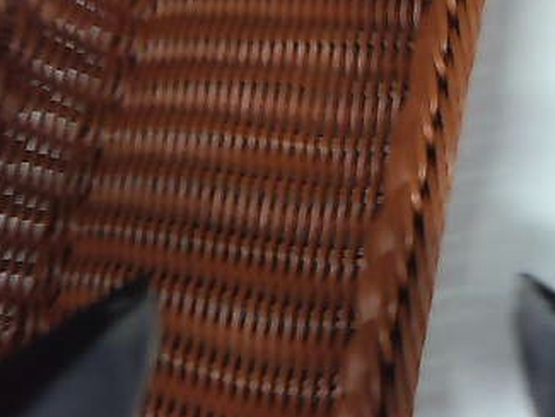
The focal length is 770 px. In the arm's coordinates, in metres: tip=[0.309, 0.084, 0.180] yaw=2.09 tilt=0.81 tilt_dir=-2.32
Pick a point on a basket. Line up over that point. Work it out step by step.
Basket: at (210, 81)
Spot straight below the gripper: (474, 404)
Gap right in the picture ≈ -0.104 m
Gap up in the picture ≈ 0.133 m
Picture right, in the arm's axes = (cos(yaw), sin(yaw)) = (cos(2.09), sin(2.09)) = (-0.496, 0.868)
Picture up, in the arm's axes = (-sin(yaw), cos(yaw)) = (-0.868, -0.496)
Move = gap right × picture right + gap up × picture up = -0.104 × (-0.496, 0.868) + 0.133 × (-0.868, -0.496) = (-0.064, -0.156) m
Target = tip + move = (0.309, 0.084) + (-0.064, -0.156) = (0.245, -0.072) m
Distance to move = √((-0.064)² + (-0.156)²) = 0.169 m
Lined up before moving (within 0.02 m)? 0.169 ≥ 0.02, so no
